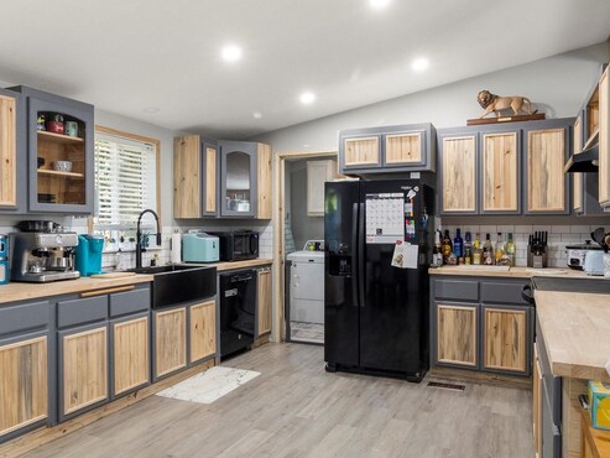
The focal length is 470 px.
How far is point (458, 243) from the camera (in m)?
4.285
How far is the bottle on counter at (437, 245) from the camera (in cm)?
429.7
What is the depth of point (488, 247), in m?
4.211
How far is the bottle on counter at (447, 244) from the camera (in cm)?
429.7
